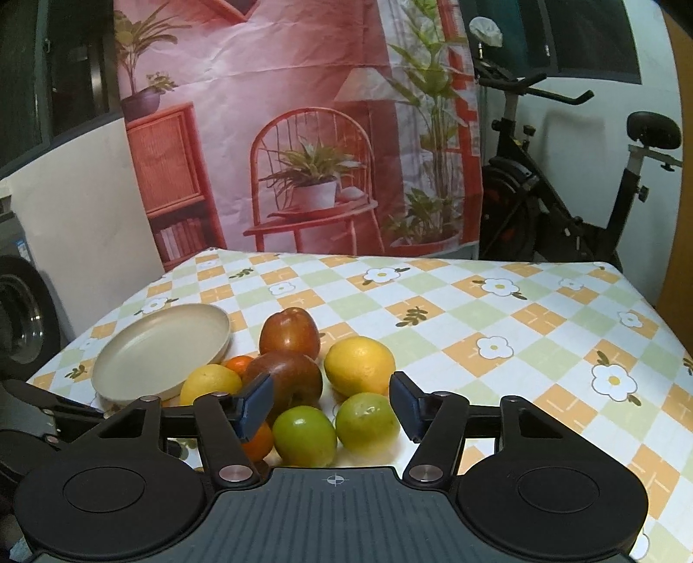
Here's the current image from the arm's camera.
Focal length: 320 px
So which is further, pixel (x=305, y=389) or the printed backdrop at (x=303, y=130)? The printed backdrop at (x=303, y=130)
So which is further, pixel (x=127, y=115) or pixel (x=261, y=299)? Pixel (x=127, y=115)
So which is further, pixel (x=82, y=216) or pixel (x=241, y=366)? Pixel (x=82, y=216)
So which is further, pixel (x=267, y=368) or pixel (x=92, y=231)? Pixel (x=92, y=231)
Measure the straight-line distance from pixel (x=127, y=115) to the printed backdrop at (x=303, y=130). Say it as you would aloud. Five hundred forty millimetres
